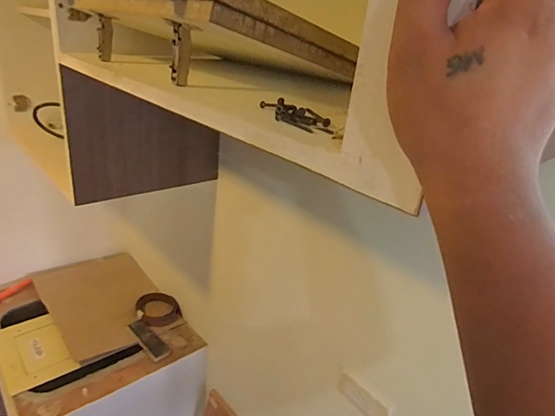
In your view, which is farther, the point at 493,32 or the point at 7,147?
the point at 7,147

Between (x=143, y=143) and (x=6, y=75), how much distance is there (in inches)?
27.34

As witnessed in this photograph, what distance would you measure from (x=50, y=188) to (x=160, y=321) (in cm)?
67.2

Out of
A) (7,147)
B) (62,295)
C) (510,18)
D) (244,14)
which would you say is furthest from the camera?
(62,295)

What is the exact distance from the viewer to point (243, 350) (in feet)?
4.431

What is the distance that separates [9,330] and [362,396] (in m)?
1.190

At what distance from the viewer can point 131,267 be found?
1626 mm

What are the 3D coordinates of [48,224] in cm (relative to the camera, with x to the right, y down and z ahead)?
(-91.5, 6.8, 153.2)

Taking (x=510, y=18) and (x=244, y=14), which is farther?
(x=244, y=14)

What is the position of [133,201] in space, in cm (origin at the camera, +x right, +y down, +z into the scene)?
(-61.2, -2.8, 164.3)

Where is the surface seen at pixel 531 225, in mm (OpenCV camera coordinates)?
(115, 8, 187)

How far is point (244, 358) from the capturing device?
1.349 meters

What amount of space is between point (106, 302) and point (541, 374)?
4.891 feet

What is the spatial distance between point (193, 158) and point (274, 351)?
0.669 metres

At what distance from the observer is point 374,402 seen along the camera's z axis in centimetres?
81.5

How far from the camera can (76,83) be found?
2.469 feet

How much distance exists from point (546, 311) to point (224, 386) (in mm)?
1386

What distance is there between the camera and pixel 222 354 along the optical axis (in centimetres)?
140.5

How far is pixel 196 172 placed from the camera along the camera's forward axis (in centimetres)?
103.3

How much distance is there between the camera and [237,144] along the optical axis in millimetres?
1002

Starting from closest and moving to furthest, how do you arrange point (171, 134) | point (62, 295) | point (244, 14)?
1. point (244, 14)
2. point (171, 134)
3. point (62, 295)

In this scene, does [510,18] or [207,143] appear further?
[207,143]

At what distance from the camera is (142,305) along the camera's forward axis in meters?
1.432
